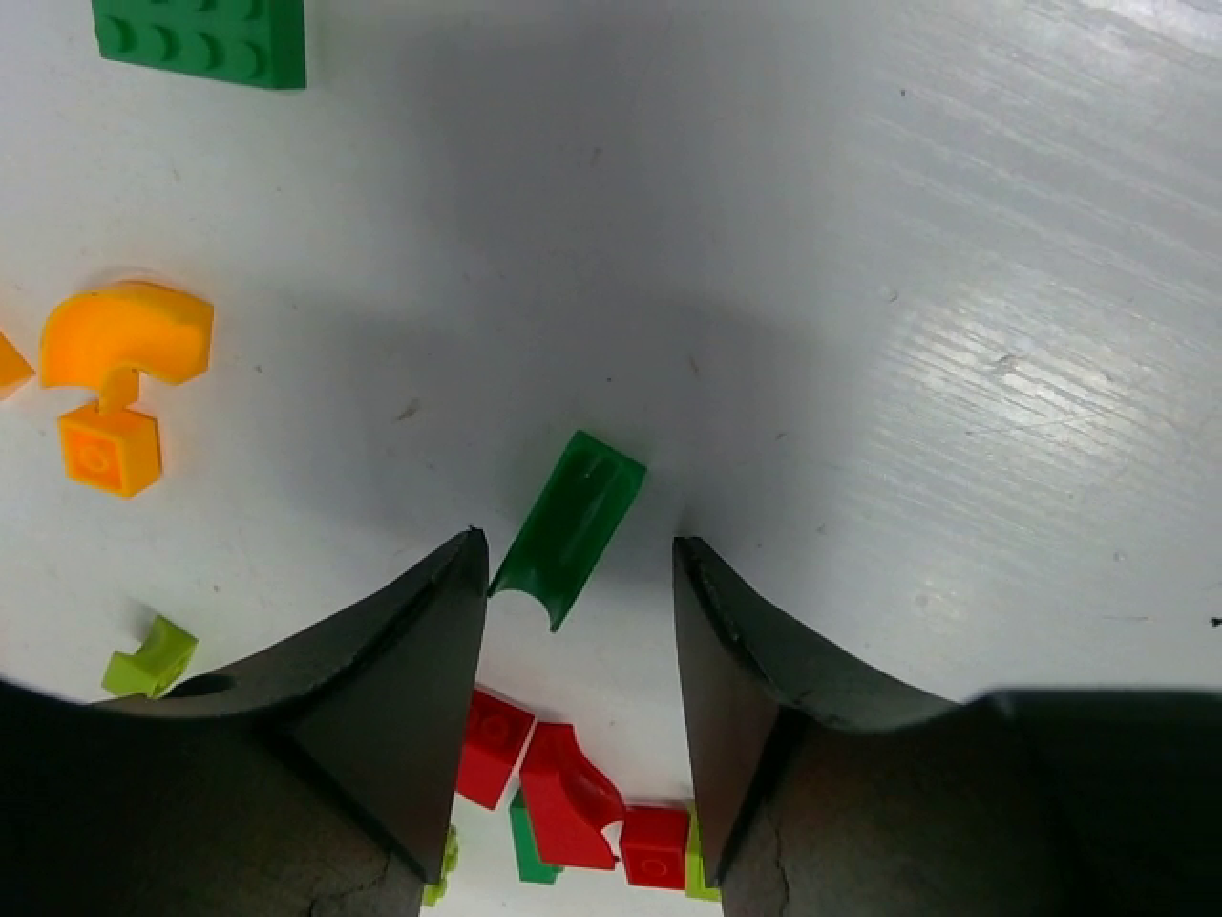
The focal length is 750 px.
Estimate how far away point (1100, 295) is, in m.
0.114
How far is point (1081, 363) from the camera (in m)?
0.119
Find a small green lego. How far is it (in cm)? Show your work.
Location: (249, 42)
Edges: (100, 44), (304, 44)
Size in the image = 304 - 100 = 204 px
Real size ≈ 3.3 cm
Distance = focal length · real size / size in the image = 750 · 3.3 / 204 = 12.1 cm
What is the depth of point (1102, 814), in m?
0.030
